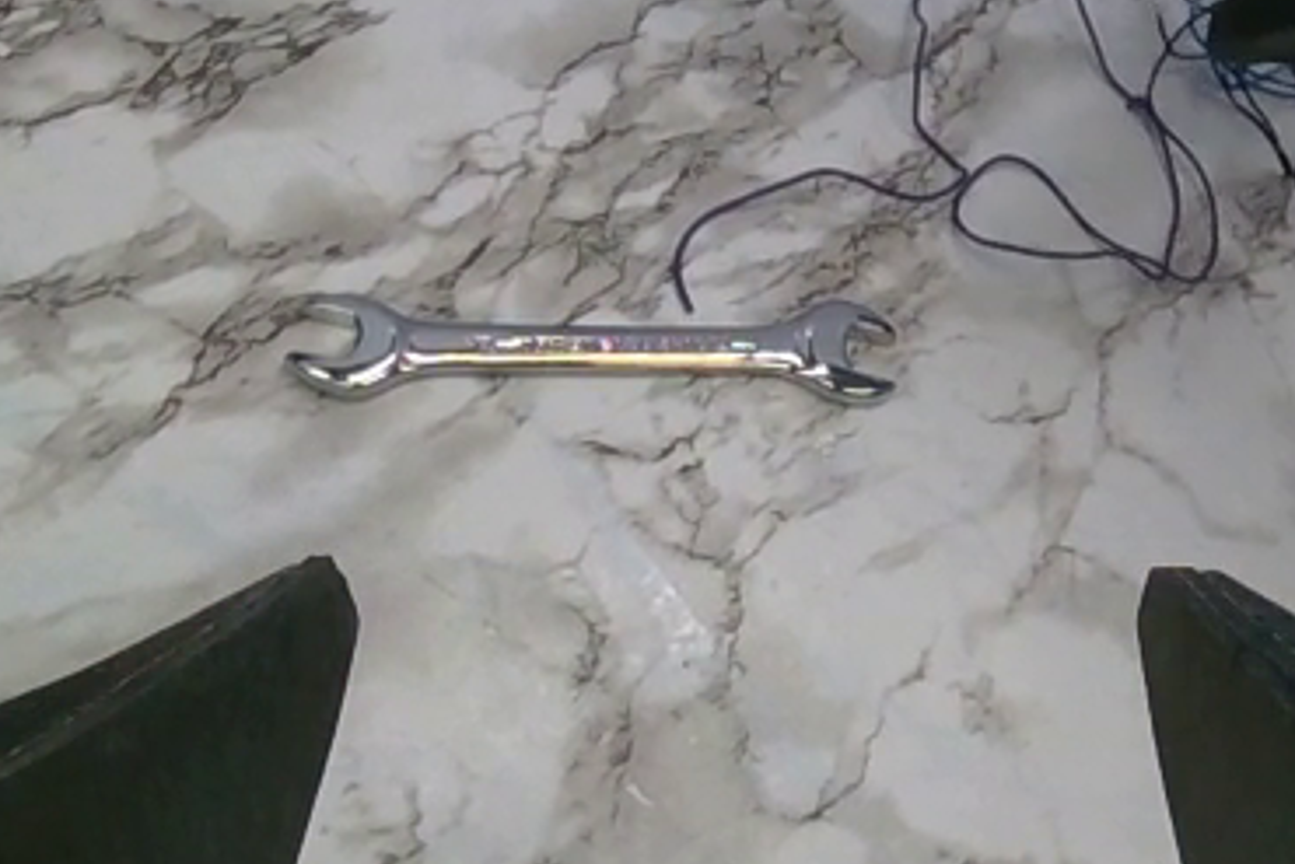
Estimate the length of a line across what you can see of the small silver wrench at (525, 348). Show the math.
Real span ~ 12.2 cm
Opposite edges: (351, 346), (848, 353)
Span in the image = sqrt((848 - 351)**2 + (353 - 346)**2) = 497 px
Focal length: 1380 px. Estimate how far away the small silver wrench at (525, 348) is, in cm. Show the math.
Depth = focal length * real span / span in the image = 1380 * 12.2 / 497 = 33.9 cm
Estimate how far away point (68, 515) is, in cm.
26.7
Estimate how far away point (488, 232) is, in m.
0.337
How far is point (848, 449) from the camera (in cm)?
34.6
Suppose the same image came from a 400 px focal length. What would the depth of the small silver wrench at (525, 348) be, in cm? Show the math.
Depth = focal length * real span / span in the image = 400 * 12.2 / 497 = 9.8 cm
